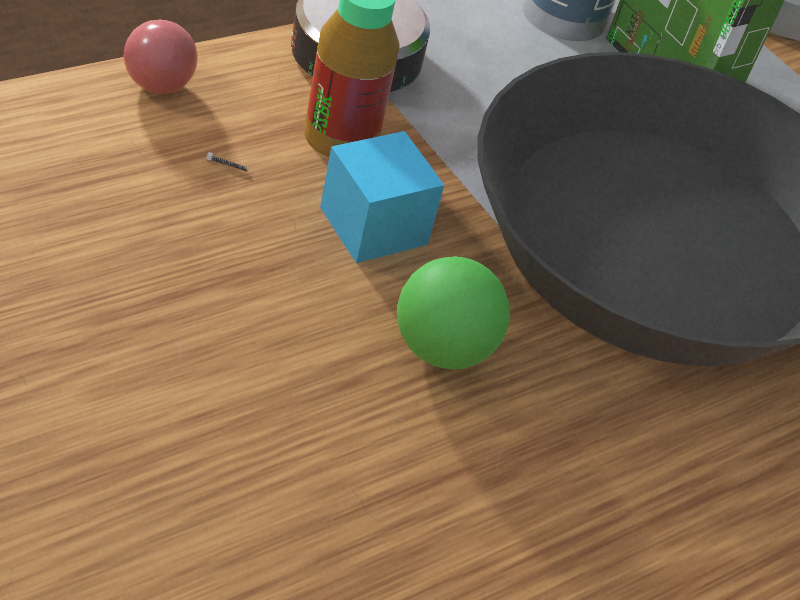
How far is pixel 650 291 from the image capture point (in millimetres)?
709

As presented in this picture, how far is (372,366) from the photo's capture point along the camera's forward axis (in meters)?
0.641

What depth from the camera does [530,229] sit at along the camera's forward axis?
0.726 metres

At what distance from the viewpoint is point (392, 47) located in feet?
2.294

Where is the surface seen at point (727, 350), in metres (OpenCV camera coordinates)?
(0.167, 0.026, 0.643)

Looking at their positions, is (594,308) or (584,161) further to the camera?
(584,161)

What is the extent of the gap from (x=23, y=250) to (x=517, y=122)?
0.967 ft

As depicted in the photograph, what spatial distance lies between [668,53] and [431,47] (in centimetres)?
15.5

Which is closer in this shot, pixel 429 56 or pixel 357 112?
pixel 357 112

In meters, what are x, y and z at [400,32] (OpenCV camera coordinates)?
(0.000, -0.165, 0.779)

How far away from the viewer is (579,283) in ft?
2.306

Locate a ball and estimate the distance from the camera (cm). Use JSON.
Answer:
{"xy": [453, 313], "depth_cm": 60.9}

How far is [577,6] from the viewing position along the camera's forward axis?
84.8 centimetres

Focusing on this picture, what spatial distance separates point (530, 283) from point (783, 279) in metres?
0.156

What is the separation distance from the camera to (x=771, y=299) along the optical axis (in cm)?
72.3

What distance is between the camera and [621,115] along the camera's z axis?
0.800 meters

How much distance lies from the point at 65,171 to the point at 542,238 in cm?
26.9

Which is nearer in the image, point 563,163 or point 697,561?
point 697,561
